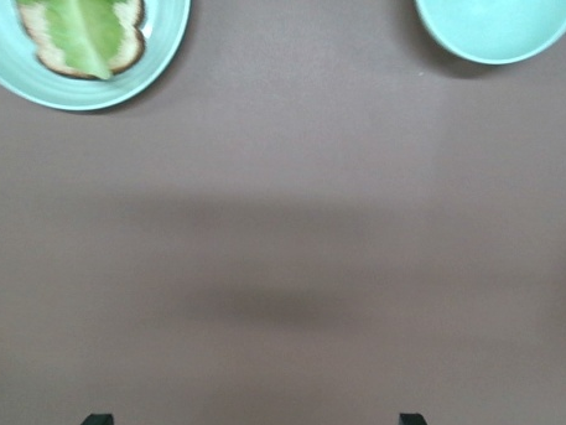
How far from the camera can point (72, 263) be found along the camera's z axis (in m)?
0.460

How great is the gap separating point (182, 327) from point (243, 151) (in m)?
0.183

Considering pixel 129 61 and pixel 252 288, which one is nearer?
pixel 129 61

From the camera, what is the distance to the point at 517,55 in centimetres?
39.0

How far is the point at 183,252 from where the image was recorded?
45.7cm

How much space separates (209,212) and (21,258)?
18.8 centimetres

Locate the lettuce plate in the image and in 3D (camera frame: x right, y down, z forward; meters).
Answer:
(167, 15), at (-0.096, -0.164, 0.412)

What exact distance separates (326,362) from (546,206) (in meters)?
0.261

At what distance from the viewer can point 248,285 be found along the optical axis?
0.462 meters

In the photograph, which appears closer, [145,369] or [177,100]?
[177,100]

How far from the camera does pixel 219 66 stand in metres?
0.429

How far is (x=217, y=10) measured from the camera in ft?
1.382

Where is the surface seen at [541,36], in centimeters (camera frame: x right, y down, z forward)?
(20.6, -14.0, 38.8)

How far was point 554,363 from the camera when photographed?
48.0 cm

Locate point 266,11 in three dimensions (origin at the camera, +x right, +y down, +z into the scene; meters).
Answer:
(-0.014, -0.171, 0.422)

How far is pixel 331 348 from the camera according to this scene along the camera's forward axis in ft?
1.555

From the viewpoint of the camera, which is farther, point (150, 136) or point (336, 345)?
point (336, 345)

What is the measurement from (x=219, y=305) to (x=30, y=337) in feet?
0.638
